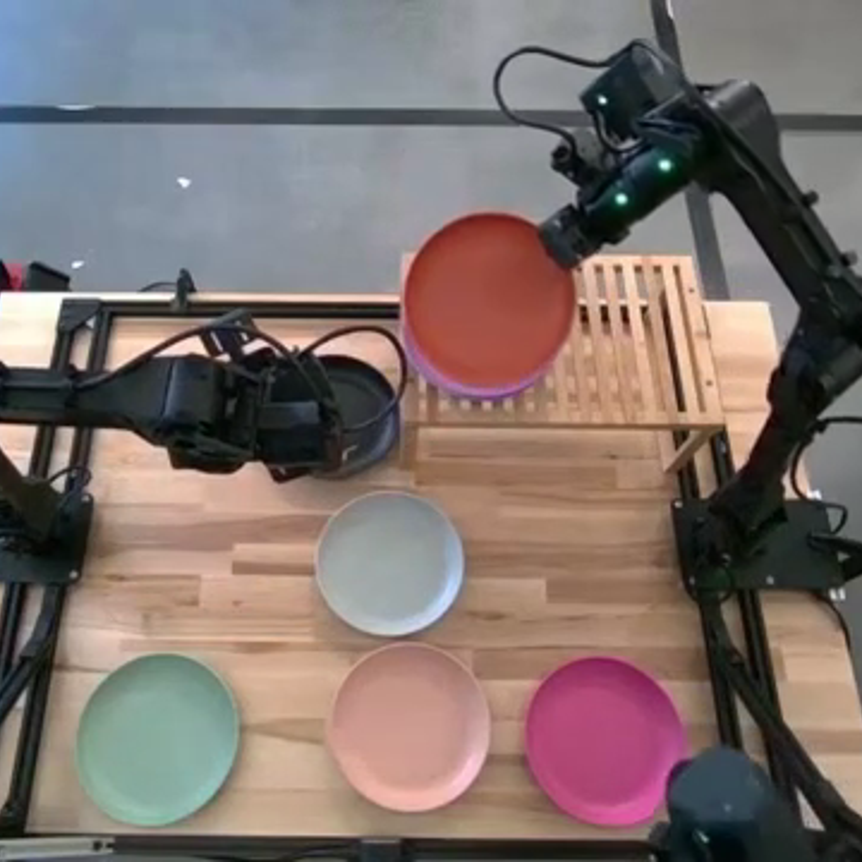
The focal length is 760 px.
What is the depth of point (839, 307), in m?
0.643
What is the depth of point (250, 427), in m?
0.642
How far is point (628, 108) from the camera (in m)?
0.701
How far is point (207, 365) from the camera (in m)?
0.622
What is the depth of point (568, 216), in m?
0.765
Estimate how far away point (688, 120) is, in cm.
64.2
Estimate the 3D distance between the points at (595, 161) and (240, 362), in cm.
40.9
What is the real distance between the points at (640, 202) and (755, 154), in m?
0.123
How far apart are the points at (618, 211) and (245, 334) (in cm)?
39.1
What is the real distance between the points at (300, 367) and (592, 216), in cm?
34.3
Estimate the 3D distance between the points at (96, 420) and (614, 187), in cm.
53.6
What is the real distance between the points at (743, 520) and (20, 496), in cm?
84.0
